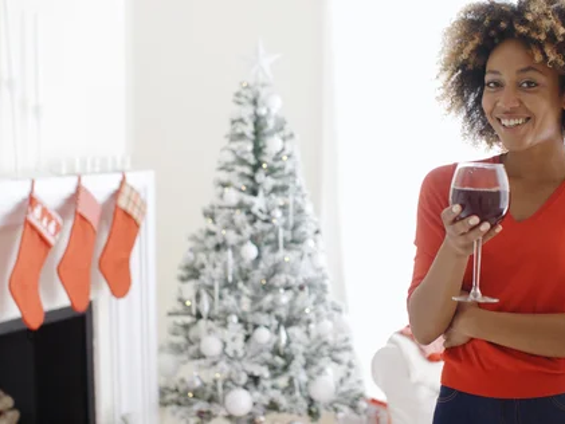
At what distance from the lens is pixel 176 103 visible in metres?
4.63

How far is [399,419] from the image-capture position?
3292 millimetres

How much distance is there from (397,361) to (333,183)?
137 cm

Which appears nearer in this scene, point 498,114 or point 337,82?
point 498,114

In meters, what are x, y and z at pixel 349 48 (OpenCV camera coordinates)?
(0.33, -0.80, 4.31)

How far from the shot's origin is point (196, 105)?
15.1ft

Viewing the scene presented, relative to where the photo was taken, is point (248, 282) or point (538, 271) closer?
point (538, 271)

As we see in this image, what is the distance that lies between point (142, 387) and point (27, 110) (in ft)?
4.00

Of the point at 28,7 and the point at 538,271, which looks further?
the point at 28,7

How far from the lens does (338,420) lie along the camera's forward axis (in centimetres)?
367

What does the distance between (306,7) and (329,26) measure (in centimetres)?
18

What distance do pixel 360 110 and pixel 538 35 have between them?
9.52ft

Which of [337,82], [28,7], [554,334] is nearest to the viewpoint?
[554,334]

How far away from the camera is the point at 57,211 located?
3.18 meters

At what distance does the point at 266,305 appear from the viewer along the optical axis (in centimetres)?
346

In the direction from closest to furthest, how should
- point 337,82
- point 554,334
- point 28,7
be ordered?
point 554,334, point 28,7, point 337,82

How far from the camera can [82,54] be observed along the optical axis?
11.4 feet

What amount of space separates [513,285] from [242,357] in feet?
7.18

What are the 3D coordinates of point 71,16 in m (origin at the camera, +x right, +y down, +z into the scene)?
(-0.80, -0.75, 3.40)

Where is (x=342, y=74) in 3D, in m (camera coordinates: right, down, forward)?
(0.30, -0.68, 4.34)

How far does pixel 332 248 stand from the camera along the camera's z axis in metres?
4.45

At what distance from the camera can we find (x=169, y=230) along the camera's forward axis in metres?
4.66

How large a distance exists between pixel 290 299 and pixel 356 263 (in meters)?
0.95
